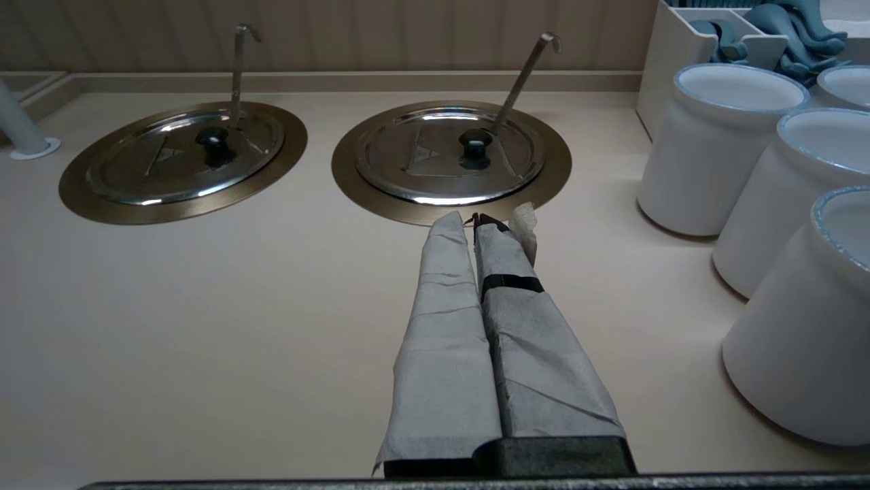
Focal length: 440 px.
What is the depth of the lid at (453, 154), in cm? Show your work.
True size ≈ 23.2 cm
Edges: (356, 163), (544, 147)
Size in pixels = √((544 - 356)² + (163 - 147)²) = 189 px
Depth = focal length × true size / size in pixels = 440 × 23.2 / 189 = 54.0 cm
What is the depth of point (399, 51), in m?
0.686
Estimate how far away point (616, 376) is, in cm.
32.1
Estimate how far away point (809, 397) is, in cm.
26.1
